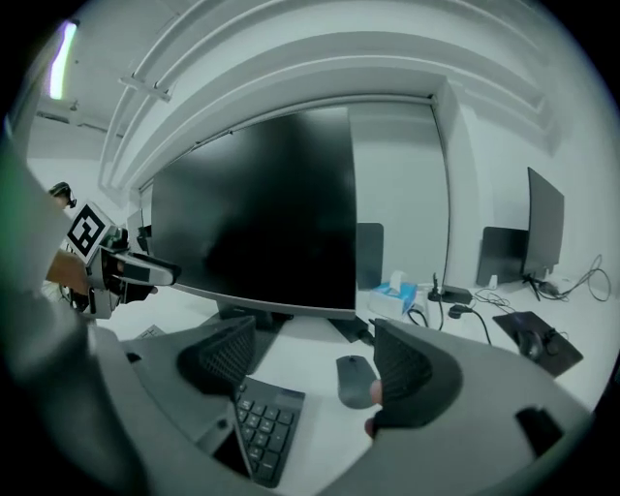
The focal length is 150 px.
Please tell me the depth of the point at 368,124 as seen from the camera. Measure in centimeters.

65.9 centimeters

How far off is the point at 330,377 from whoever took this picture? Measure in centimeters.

20.4 centimeters

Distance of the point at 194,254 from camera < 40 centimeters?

yes

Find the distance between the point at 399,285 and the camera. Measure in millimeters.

349 millimeters

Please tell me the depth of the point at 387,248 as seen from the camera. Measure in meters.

0.745 meters

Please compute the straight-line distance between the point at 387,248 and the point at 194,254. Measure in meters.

0.817 meters

